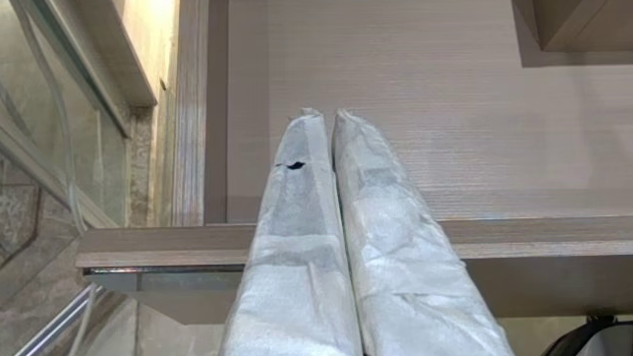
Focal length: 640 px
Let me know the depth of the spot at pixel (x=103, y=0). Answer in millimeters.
503 mm

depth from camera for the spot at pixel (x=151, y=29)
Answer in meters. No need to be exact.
0.64 m

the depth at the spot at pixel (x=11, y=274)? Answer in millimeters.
618 mm

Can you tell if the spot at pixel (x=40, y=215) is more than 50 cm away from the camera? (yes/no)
yes

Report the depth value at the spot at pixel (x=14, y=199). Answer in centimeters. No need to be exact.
65 cm

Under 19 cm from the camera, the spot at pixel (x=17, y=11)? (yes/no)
no

